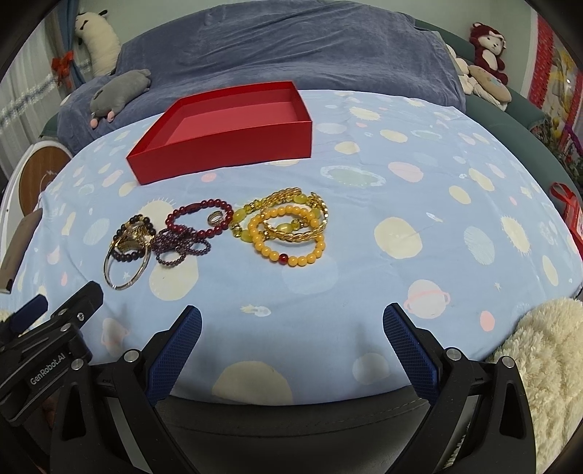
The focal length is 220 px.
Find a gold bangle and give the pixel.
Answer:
(127, 284)

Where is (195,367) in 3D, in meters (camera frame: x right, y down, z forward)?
(-0.067, 0.084, 0.130)

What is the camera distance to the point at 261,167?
257 mm

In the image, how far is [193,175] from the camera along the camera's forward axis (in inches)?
10.11

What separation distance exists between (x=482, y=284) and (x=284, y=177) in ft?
0.776

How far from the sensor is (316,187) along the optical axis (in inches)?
9.10

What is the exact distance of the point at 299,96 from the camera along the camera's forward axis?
29.6 centimetres

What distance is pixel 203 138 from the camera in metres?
0.224

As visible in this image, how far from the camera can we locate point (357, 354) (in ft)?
0.440

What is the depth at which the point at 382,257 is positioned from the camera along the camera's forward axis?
0.586 feet

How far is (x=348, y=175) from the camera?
9.60 inches

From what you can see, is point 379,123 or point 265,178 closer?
point 265,178

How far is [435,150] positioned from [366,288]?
289 mm

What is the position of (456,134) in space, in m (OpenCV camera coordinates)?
(0.349, -0.236, 0.344)

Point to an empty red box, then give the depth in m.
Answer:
[233, 146], 0.239 m

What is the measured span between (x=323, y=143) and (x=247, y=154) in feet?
0.356

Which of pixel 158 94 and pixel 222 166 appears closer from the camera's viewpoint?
pixel 222 166

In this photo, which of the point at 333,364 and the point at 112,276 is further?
the point at 112,276

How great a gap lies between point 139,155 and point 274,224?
0.659 ft
